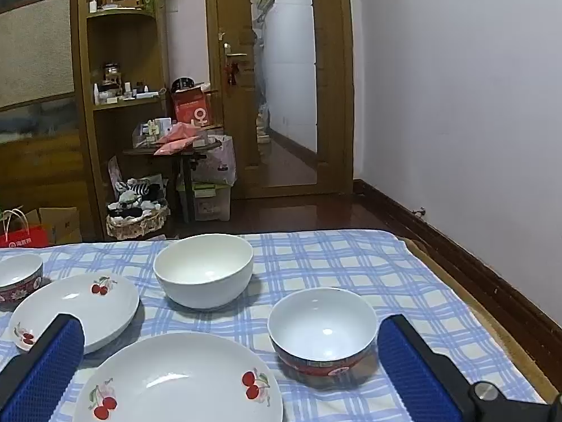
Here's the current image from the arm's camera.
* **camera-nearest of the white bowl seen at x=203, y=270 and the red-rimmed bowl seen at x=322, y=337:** red-rimmed bowl
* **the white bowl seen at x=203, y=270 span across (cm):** 13.5
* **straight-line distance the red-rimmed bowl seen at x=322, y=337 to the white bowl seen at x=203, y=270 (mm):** 212
